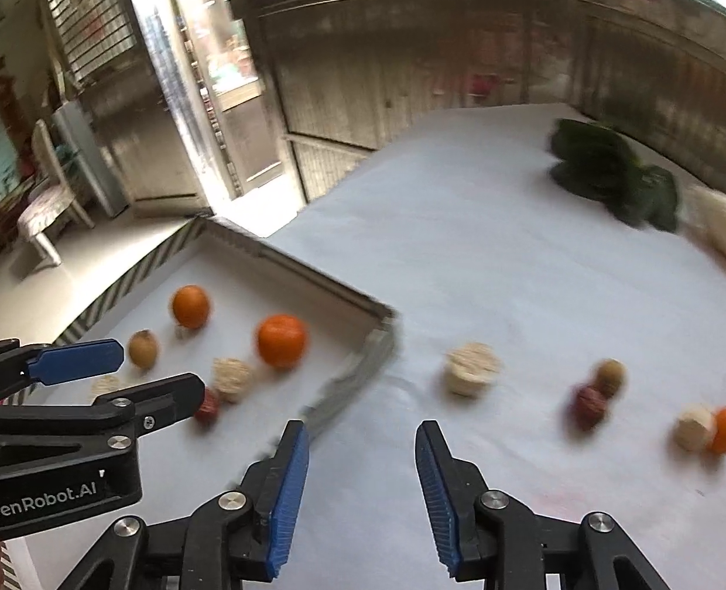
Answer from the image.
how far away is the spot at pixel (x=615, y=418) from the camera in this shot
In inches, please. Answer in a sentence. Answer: The distance from the camera to the spot at pixel (x=615, y=418) is 6.6 inches.
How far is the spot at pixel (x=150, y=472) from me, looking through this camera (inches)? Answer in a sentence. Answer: In this image, the depth of the spot at pixel (x=150, y=472) is roughly 7.0 inches.
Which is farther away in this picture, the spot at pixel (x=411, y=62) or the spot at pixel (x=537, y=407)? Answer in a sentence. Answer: Comparing how far the spot at pixel (x=411, y=62) and the spot at pixel (x=537, y=407) are from the camera, the farther is the spot at pixel (x=411, y=62).
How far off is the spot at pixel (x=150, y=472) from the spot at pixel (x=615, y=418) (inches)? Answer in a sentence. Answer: The distance from the spot at pixel (x=615, y=418) to the spot at pixel (x=150, y=472) is 11.4 inches.
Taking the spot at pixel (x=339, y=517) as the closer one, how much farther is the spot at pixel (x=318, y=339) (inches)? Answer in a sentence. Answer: The offset in depth of the spot at pixel (x=318, y=339) relative to the spot at pixel (x=339, y=517) is 3.0 inches.
